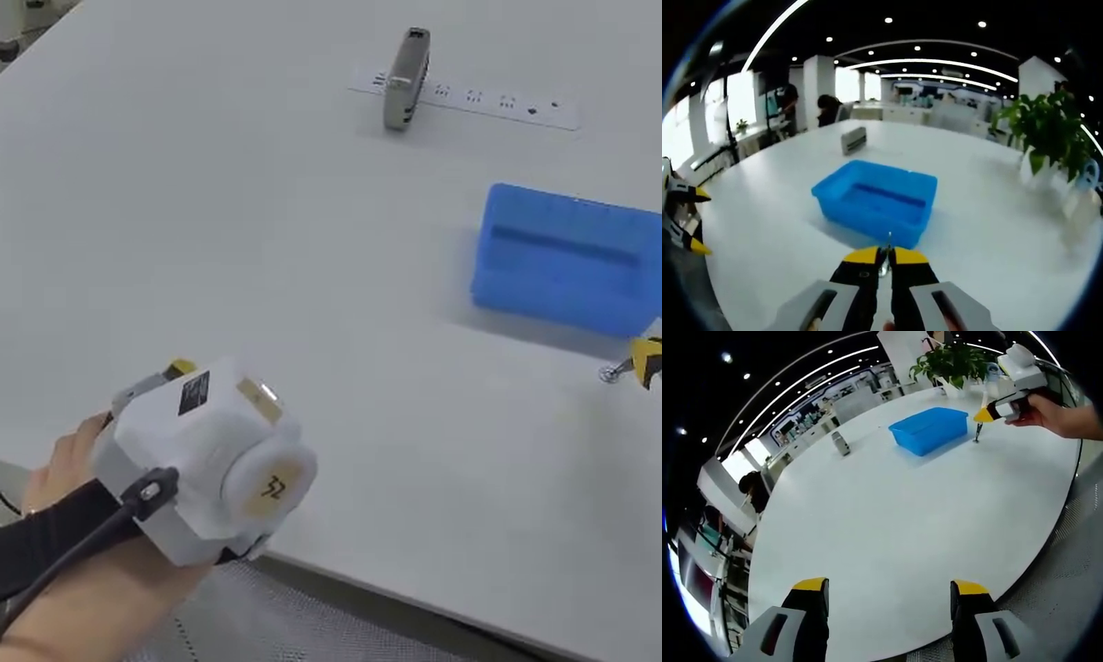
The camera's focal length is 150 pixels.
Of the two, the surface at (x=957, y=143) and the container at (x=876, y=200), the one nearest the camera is the container at (x=876, y=200).
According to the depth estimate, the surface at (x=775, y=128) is 163.7 cm from the camera.
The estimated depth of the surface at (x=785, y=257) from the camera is 14.6 cm.
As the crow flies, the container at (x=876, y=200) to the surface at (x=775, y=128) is 222.7 cm.
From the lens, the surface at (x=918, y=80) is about 478.3 cm away.
